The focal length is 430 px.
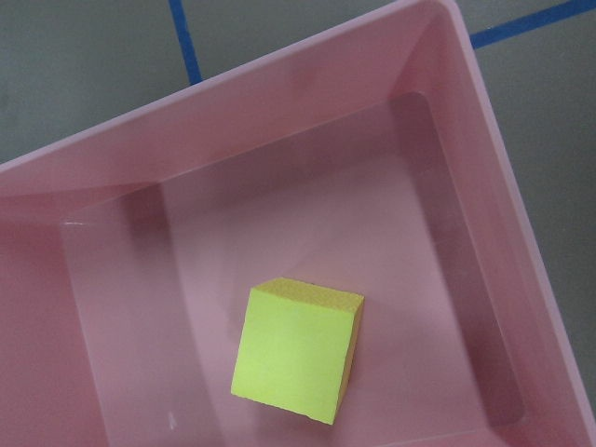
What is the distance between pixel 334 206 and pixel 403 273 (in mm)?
64

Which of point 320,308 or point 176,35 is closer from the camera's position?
point 320,308

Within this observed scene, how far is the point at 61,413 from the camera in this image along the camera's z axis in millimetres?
306

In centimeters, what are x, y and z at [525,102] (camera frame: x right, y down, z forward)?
(14.5, -7.6, 27.4)

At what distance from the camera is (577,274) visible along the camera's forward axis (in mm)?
265

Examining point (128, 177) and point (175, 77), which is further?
point (175, 77)

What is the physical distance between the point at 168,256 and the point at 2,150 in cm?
19.0

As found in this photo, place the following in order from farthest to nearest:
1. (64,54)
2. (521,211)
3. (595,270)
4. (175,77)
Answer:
(64,54) > (175,77) > (595,270) > (521,211)

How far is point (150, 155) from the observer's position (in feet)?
0.895

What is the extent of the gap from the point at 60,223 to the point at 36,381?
0.399 feet

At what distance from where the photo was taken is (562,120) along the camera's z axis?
26.9cm

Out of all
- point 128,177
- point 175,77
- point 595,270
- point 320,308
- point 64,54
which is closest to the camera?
point 320,308

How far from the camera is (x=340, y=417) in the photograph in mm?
293

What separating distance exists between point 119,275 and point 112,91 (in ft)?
0.487

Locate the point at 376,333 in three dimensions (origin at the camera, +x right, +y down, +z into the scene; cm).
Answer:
(5.2, 7.5, 28.7)

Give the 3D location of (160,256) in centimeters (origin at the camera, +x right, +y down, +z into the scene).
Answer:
(-10.5, 2.6, 32.8)

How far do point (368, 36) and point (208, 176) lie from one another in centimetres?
16.4

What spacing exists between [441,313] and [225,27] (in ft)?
0.847

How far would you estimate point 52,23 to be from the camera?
0.364 meters

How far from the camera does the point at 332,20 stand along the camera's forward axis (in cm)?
30.4

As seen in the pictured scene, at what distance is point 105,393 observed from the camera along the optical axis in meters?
0.339

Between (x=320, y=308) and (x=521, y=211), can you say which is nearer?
(x=521, y=211)

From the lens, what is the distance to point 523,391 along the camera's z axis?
262 millimetres
